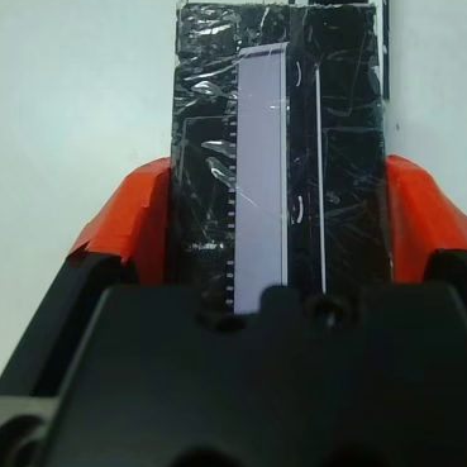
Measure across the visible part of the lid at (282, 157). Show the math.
True span ≈ 6.3 cm
Opposite edges: (172, 157), (384, 157)
Apparent span = 384 - 172 = 212 px
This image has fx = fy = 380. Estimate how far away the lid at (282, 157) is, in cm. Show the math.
Depth = focal length × true span / apparent span = 380 × 6.3 / 212 = 11.3 cm
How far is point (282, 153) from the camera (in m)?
0.112
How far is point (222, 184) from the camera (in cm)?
11.1
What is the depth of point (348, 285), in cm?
10.2
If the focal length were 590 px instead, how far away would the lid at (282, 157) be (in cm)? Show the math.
Depth = focal length × true span / apparent span = 590 × 6.3 / 212 = 17.5 cm
